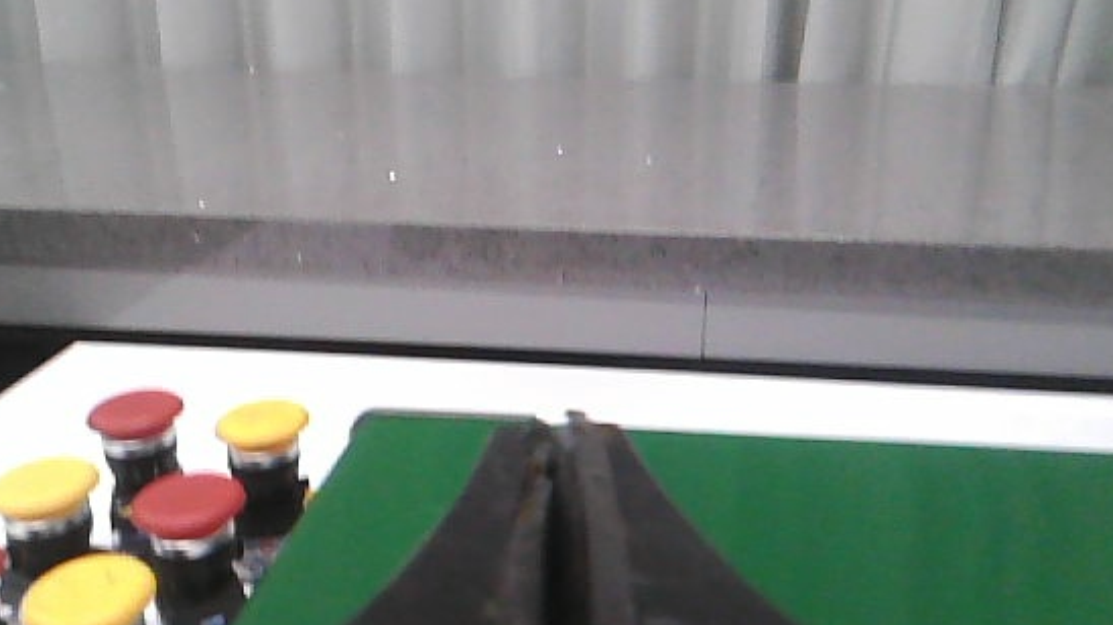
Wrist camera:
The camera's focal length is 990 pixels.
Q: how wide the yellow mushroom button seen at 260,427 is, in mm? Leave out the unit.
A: 35
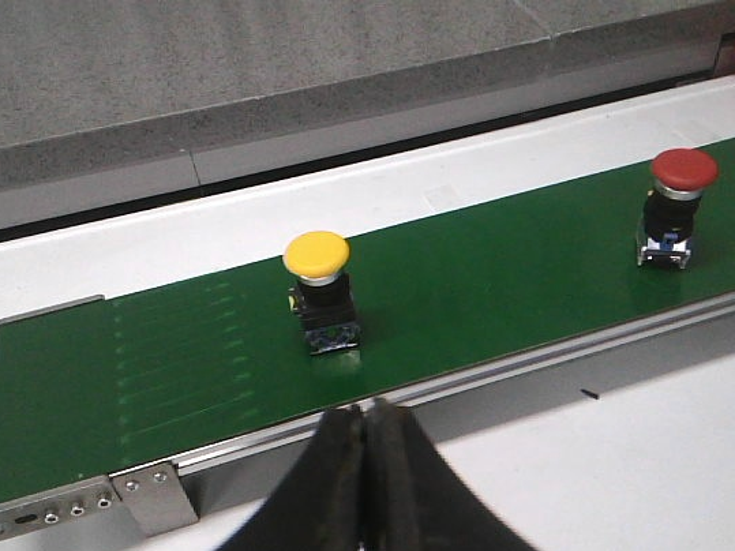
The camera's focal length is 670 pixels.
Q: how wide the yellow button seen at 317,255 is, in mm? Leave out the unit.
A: 37
